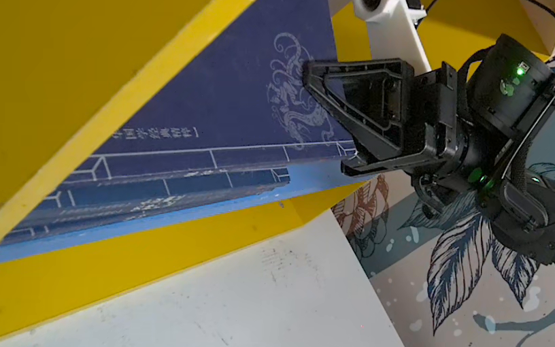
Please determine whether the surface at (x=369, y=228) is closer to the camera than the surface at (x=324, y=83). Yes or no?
no
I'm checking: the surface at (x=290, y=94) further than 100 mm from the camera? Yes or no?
yes
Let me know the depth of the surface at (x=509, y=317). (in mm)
The estimated depth of the surface at (x=509, y=317) from the camera is 700 mm.
